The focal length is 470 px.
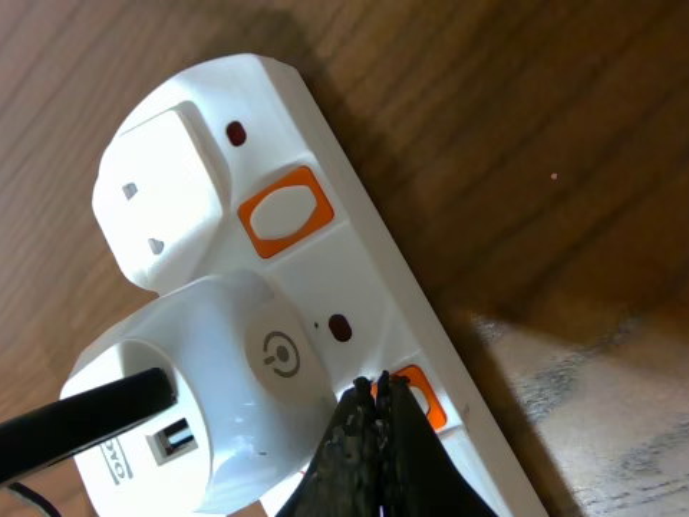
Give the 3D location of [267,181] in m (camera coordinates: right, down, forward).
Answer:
(-0.019, -0.019, 0.119)

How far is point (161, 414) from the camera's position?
95 millimetres

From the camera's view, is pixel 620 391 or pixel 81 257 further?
pixel 81 257

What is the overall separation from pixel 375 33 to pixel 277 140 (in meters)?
0.04

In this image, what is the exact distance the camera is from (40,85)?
0.20m

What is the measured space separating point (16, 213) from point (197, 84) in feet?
0.52

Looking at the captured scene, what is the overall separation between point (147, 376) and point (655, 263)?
10.9 centimetres

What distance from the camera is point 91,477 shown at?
0.11 meters

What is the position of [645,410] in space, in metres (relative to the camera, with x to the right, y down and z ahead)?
(0.070, 0.035, 0.105)

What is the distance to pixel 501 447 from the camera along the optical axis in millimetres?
116

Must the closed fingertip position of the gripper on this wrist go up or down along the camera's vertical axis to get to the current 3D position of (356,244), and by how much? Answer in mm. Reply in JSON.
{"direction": "up", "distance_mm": 38}

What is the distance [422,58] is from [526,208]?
47mm

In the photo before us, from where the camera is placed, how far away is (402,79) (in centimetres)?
12.3

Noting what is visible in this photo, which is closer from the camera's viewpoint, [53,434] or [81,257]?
[53,434]

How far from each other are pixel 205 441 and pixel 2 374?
0.23 metres

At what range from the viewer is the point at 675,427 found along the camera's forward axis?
102 millimetres

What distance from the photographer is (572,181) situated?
0.349 ft

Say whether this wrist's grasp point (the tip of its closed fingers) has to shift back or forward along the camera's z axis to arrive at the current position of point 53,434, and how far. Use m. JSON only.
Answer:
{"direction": "back", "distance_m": 0.020}

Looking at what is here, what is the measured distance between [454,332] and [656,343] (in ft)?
0.15

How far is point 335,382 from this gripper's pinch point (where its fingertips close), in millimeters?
19

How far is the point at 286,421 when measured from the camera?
9.2cm

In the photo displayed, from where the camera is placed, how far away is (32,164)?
8.47 inches

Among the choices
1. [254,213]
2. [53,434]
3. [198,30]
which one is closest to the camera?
[53,434]

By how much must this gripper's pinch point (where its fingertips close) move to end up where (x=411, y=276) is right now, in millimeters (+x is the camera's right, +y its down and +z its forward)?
(15, -30, 29)

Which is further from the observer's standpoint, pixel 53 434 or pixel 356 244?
pixel 356 244

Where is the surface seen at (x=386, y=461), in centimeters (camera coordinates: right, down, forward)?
(0.6, 2.9, 6.7)

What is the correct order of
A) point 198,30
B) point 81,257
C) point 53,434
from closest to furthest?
point 53,434 → point 198,30 → point 81,257
